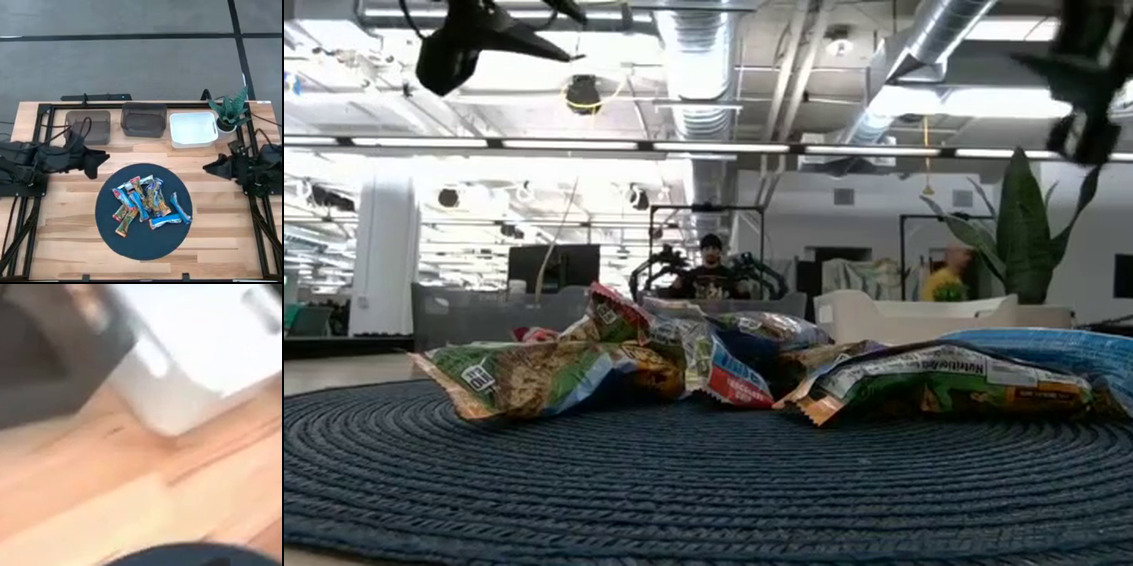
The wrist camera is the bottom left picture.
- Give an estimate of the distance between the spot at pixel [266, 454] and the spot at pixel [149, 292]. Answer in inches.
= 7.5
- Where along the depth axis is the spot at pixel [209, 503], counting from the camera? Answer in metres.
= 0.466
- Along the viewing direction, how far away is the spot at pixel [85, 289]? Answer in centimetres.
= 45.8
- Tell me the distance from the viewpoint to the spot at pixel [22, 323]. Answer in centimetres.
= 49.7
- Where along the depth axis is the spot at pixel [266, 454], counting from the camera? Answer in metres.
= 0.537
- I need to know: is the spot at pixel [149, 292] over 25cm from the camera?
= Yes.
